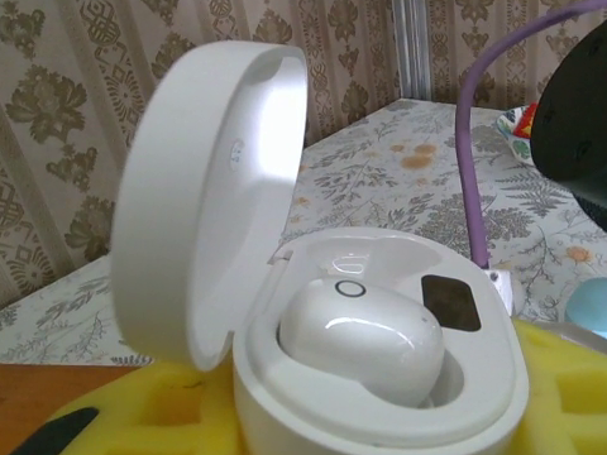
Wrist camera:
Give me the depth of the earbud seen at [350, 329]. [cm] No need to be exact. 6 cm
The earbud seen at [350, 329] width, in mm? 13 mm
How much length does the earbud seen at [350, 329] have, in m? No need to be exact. 0.02 m
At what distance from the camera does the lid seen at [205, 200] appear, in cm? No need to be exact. 5 cm
